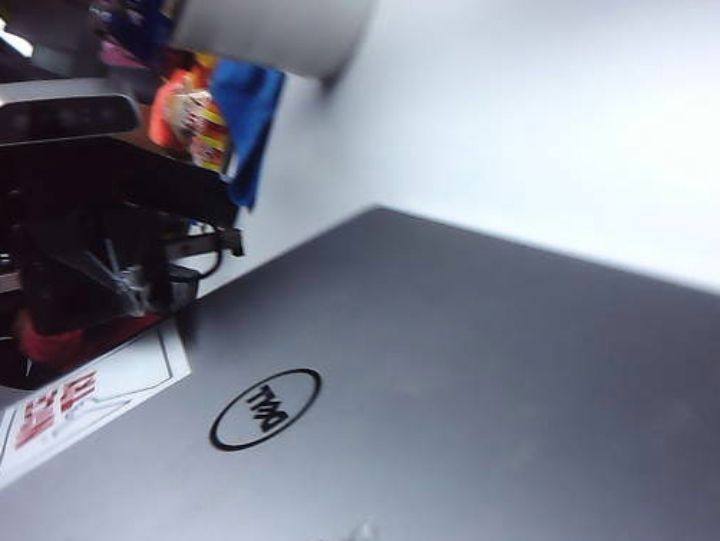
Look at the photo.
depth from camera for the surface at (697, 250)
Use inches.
Roughly 8.1 in from the viewpoint.
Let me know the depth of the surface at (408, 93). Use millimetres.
Maybe 409 mm.
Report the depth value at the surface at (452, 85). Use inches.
The camera is 14.2 in from the surface at (452, 85).
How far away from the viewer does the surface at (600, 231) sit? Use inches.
The surface at (600, 231) sits about 9.5 in away.
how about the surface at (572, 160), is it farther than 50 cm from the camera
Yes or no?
no
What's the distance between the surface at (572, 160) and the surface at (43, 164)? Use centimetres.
approx 25.1 cm
